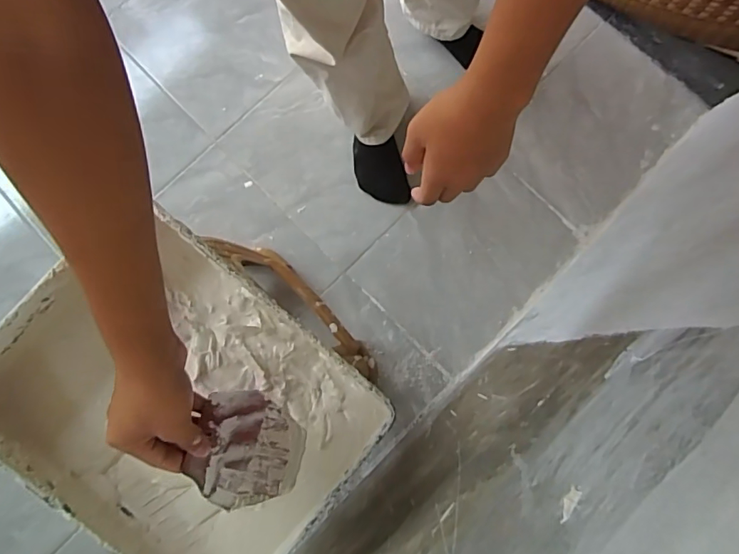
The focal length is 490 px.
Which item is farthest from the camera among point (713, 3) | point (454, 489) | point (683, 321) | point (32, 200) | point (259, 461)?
point (713, 3)

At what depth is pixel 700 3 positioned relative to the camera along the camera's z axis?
93.3cm

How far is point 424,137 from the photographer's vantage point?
15.98 inches

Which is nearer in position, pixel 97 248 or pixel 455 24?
pixel 97 248

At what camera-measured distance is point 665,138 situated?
3.369 ft

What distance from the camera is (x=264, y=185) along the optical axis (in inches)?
39.83

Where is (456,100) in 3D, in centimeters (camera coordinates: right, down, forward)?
(6.6, -13.4, 36.7)

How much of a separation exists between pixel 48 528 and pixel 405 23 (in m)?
1.24

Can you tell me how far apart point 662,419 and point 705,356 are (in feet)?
0.18

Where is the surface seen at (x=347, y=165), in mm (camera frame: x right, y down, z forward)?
(-46, -238, 1035)

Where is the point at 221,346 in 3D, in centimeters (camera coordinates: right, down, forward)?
(-15.6, 7.3, 52.5)

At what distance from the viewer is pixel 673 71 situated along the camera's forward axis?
1.10 meters

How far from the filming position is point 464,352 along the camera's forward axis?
96.6 cm

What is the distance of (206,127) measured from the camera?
3.371 feet

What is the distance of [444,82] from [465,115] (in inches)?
29.55

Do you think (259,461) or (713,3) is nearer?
(259,461)

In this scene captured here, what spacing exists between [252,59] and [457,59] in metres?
0.44

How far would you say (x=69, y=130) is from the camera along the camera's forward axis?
278mm

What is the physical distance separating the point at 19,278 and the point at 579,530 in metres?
1.14

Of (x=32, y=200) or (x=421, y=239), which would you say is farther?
(x=421, y=239)

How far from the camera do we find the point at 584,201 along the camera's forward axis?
1.01 meters

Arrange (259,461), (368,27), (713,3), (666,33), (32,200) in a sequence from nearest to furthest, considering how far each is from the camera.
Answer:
(32,200)
(259,461)
(368,27)
(713,3)
(666,33)

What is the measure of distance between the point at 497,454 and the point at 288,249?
2.078 feet
